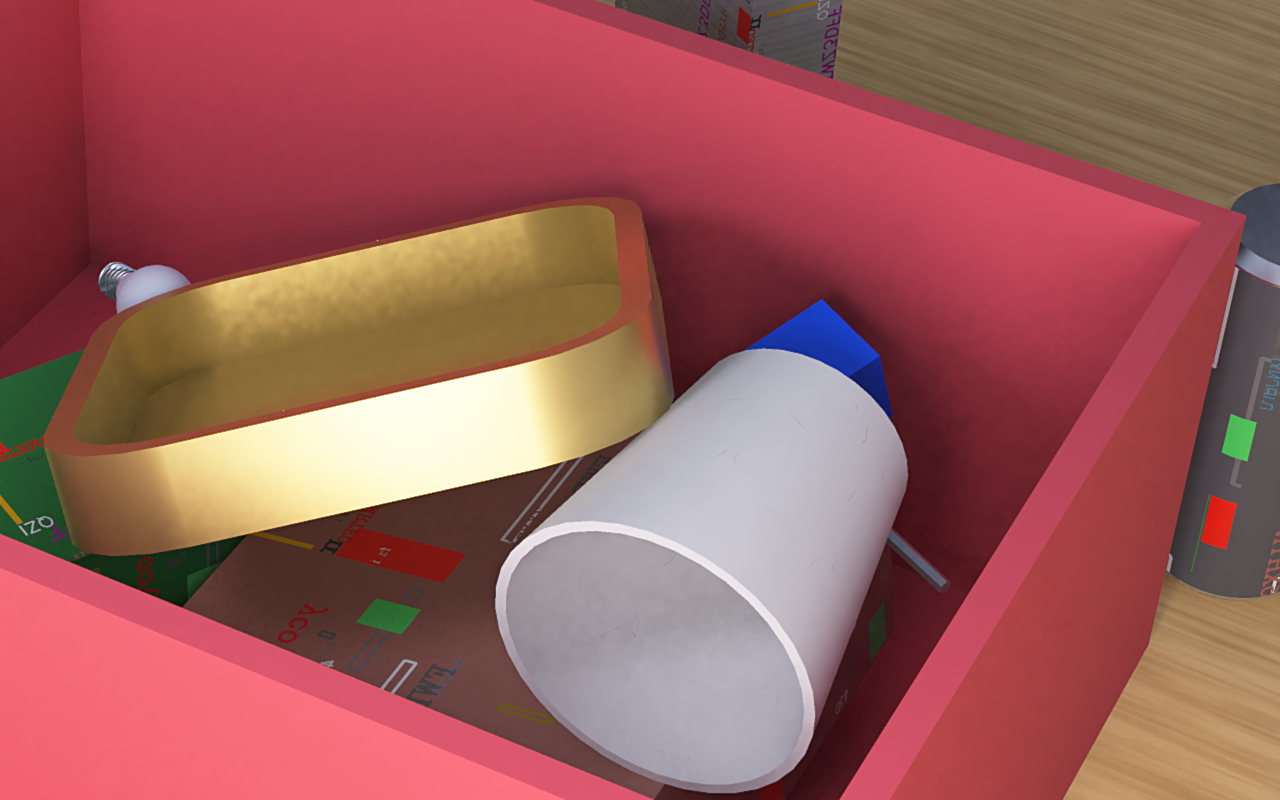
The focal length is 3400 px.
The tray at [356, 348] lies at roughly 101.7 cm from the camera.
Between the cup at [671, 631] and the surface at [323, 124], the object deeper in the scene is the surface at [323, 124].
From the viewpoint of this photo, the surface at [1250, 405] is 104.3 cm away.
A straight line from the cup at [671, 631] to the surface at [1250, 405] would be 22.8 cm long.
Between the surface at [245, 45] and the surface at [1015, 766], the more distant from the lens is the surface at [245, 45].
